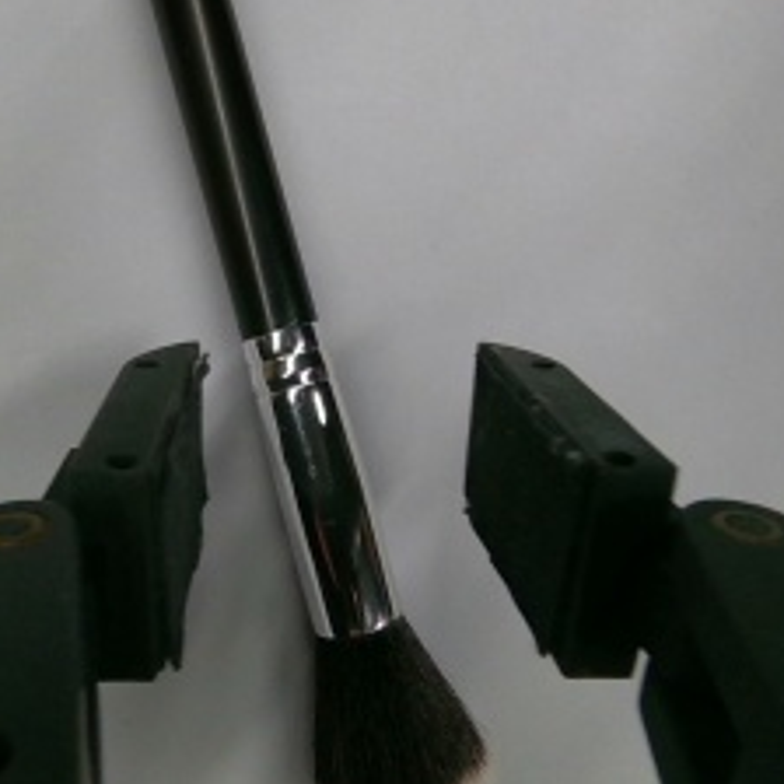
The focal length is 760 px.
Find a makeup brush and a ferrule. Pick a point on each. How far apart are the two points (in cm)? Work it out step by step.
Makeup brush: pixel (400, 750), depth: about 10.7 cm
Ferrule: pixel (309, 432), depth: about 11.1 cm
Gap across the image: about 4.7 cm
Depth gap = 11.1 - 10.7 = 0.4 cm
Total distance = sqrt(gap across the image^2 + depth gap^2) = sqrt(4.7^2 + 0.4^2) = 4.7 cm
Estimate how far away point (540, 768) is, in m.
0.130
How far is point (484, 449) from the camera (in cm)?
9.9
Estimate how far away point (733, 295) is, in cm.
13.7
